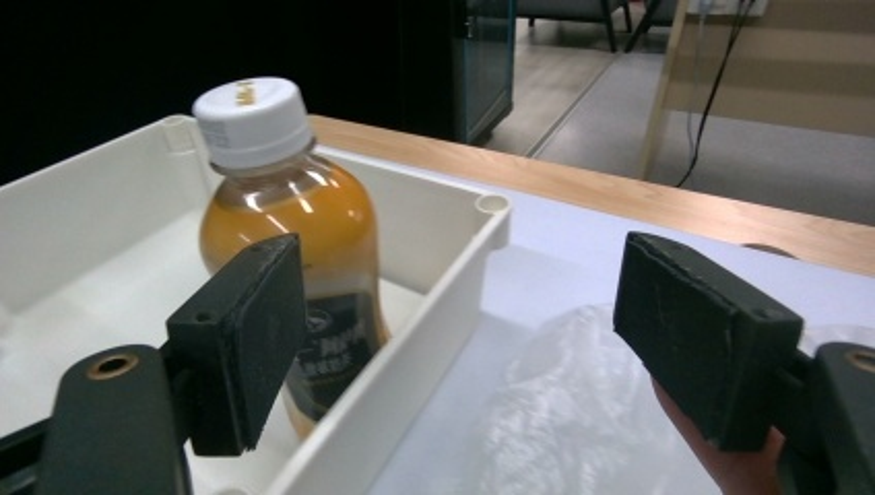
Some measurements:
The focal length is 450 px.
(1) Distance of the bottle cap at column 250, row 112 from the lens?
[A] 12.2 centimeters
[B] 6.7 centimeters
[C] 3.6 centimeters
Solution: A
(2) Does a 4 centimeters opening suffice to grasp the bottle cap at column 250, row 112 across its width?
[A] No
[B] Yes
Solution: B
